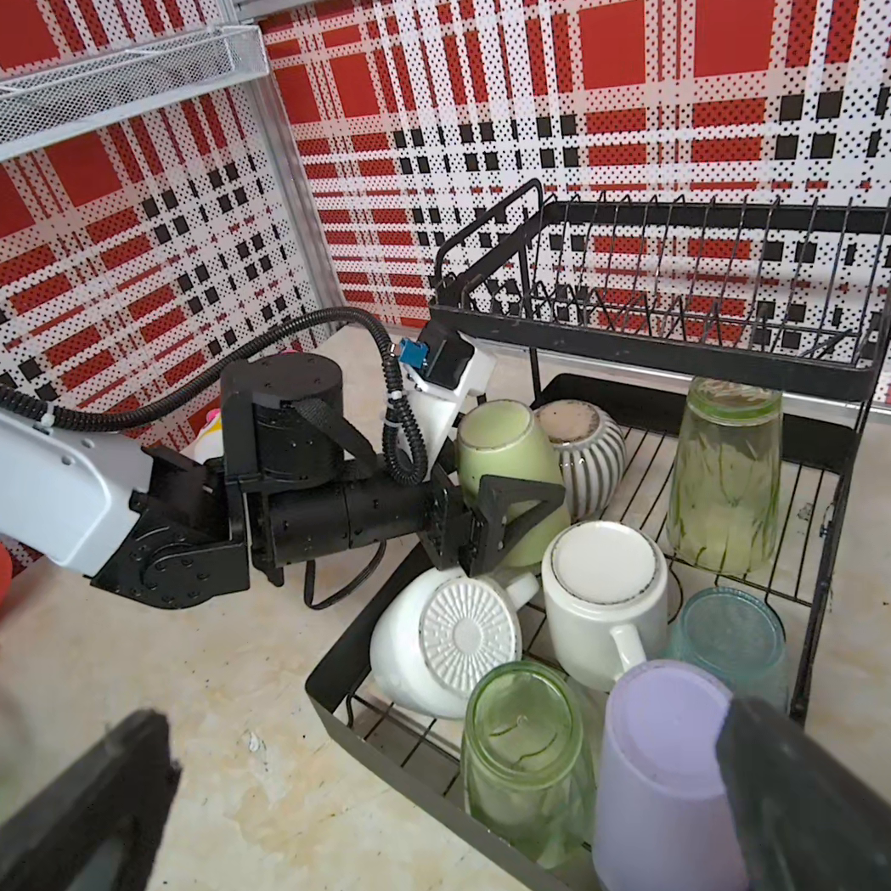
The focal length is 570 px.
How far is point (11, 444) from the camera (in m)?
0.280
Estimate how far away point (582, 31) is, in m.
0.593
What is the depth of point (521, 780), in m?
0.283
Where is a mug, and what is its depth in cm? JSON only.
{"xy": [501, 436], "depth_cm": 40.5}
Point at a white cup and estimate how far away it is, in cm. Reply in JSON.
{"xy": [603, 560], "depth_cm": 39.0}
